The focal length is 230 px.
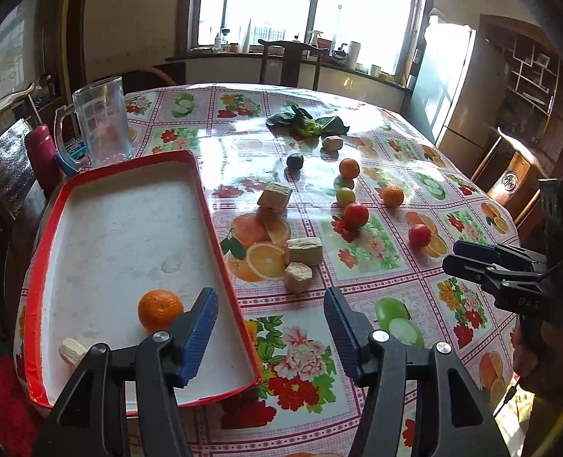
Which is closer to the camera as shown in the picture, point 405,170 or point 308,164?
point 308,164

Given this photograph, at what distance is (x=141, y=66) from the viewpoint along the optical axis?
110.4cm

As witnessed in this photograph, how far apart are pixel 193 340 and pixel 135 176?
28.5 cm

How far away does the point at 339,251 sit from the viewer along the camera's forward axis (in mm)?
243

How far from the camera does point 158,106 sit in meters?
0.392

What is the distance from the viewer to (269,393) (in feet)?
0.447

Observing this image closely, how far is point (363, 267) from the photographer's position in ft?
0.759

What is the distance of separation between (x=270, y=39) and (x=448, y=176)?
1568 millimetres

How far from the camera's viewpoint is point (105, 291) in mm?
161

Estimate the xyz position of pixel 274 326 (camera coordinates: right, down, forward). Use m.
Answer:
(-0.006, 0.081, 0.176)

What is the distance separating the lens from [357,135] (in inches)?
18.50

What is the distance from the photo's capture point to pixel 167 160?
286mm

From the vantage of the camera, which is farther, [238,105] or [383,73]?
[383,73]

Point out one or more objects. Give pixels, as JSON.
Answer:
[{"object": "red-rimmed tray", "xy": [45, 249]}, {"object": "pale beige chunk", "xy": [72, 351]}, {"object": "red bottle", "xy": [41, 153]}, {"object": "clear plastic jug", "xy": [100, 120]}]

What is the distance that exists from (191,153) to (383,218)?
0.923 ft

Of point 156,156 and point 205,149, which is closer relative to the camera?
point 156,156

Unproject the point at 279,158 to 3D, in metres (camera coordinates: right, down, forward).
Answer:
(-0.003, -0.114, 0.359)

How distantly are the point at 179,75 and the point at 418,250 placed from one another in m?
1.742
